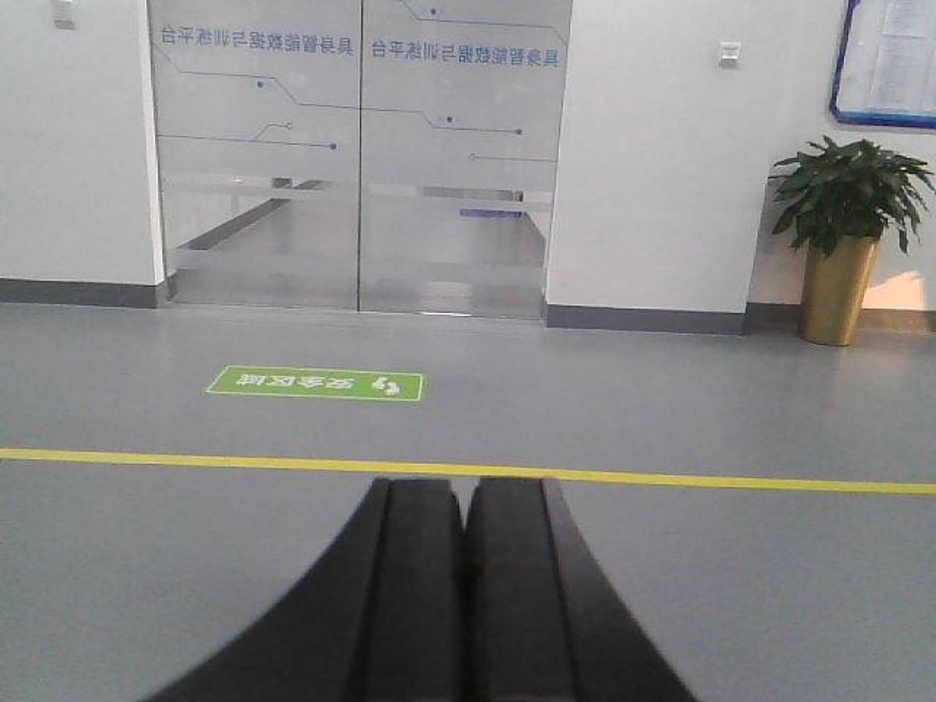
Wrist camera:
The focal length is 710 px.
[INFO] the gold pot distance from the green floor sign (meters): 2.42
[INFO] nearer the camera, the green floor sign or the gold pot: green floor sign
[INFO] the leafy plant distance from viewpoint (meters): 3.11
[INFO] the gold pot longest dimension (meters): 0.51
